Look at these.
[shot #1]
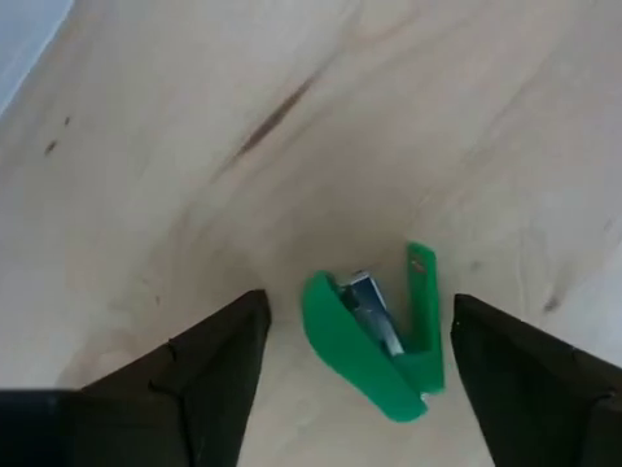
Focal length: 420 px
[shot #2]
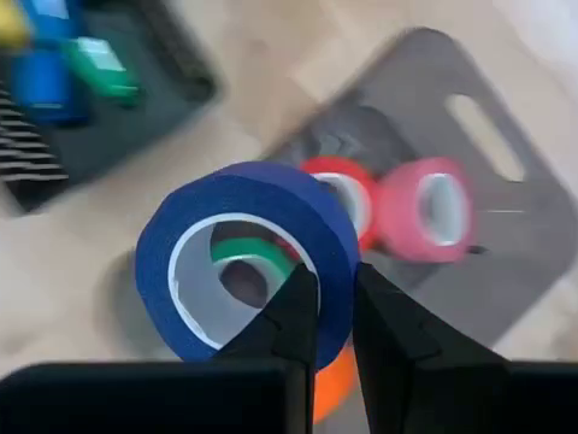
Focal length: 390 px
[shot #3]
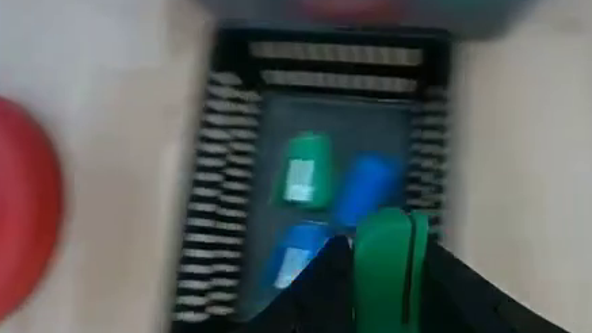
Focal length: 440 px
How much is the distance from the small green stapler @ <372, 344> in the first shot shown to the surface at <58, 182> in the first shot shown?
~7.8 centimetres

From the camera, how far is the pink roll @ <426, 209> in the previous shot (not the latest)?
Looks like 22.1 centimetres.

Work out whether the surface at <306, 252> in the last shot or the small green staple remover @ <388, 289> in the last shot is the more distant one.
The surface at <306, 252> in the last shot is farther.

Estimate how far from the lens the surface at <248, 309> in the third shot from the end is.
Roughly 9.3 centimetres.

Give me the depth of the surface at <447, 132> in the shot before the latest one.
26.7 centimetres.

